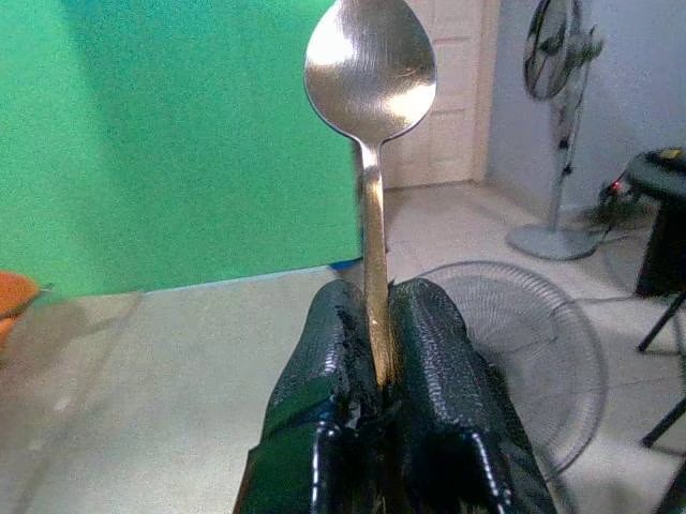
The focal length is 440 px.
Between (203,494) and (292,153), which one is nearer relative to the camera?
(203,494)

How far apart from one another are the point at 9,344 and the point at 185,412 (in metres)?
0.231

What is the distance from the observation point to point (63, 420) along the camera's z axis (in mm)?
317

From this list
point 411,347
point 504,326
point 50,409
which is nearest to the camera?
point 411,347

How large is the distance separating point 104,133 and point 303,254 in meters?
0.225

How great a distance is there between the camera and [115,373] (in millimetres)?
361

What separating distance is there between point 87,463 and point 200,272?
0.225m

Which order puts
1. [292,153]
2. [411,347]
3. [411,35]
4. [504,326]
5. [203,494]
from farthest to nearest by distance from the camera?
[504,326], [292,153], [203,494], [411,35], [411,347]

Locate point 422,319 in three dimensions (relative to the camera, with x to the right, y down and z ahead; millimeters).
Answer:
(14, 12, 77)

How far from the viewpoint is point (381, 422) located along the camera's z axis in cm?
6.7

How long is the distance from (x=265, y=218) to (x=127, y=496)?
27.1 cm

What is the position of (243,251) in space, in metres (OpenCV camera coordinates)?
(-0.107, -0.002, 0.465)

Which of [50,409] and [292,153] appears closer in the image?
[50,409]

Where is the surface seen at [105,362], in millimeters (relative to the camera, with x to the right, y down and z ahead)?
(-208, 96, 375)

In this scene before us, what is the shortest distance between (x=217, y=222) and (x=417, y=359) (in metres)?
0.409

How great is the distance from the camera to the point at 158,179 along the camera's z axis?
0.423 m

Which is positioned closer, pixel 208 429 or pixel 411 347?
pixel 411 347

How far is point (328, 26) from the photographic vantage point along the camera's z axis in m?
0.129

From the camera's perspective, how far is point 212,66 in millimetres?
384

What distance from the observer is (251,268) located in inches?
18.71

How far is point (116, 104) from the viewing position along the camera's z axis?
15.34 inches

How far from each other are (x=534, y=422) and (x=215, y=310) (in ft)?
2.117

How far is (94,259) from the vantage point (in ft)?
1.481
